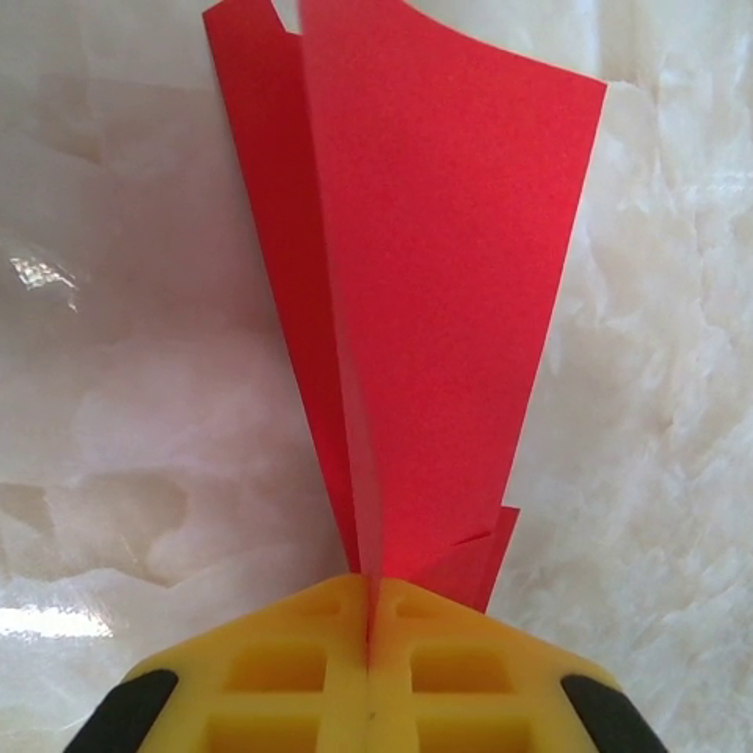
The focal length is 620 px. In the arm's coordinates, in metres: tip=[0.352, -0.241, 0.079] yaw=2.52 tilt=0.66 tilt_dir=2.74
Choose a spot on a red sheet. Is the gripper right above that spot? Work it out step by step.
Red sheet: pixel (424, 283)
Going straight down, the gripper lands at: (207, 461)
Error right in the image: about 0.058 m
Error up in the image: about 0.036 m
Image right, in the arm's axes = (cos(yaw), sin(yaw)) = (cos(2.52), sin(2.52)) = (-0.813, 0.582)
Image up, in the arm's axes = (-sin(yaw), cos(yaw)) = (-0.582, -0.813)
Move = error right * image right + error up * image up = 0.058 * (-0.813, 0.582) + 0.036 * (-0.582, -0.813) = (-0.068, 0.004) m
New position = tip + move = (0.352, -0.241) + (-0.068, 0.004) = (0.284, -0.237) m
Distance to move = sqrt((-0.068)^2 + 0.004^2) = 0.068 m
Lined up (within 0.02 m)? 0.068 >= 0.02, so no
